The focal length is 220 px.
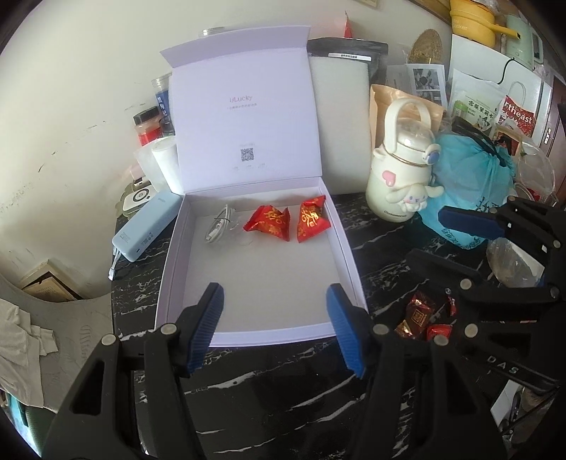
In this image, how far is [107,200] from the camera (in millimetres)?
465

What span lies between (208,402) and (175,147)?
36.5cm

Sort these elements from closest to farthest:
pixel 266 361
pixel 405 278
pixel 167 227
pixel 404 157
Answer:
pixel 266 361
pixel 404 157
pixel 405 278
pixel 167 227

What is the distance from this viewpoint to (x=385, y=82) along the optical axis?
11.43 inches

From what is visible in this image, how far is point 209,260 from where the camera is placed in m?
0.31

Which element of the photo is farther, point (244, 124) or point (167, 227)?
point (167, 227)

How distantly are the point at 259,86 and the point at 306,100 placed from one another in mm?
75

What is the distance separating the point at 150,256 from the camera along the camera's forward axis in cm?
32.4

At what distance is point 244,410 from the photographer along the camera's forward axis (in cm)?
17.5

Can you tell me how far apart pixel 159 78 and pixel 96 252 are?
575 mm

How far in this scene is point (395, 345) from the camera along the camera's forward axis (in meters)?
0.06

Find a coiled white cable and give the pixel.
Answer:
(219, 230)

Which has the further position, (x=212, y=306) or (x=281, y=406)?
(x=281, y=406)

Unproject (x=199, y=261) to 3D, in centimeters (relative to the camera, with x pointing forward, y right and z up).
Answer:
(30.9, -11.4, -5.1)

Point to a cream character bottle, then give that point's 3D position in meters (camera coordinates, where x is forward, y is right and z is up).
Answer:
[403, 170], at (0.254, 0.175, 0.078)

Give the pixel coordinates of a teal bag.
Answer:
[474,170]

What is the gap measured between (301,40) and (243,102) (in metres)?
0.14

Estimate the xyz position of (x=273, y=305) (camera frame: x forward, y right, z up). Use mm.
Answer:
(259, -3, -98)

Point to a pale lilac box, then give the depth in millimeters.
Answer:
[166,283], 236 millimeters

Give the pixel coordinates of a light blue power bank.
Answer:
(147,226)

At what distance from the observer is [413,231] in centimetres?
31.9

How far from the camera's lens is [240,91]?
283mm
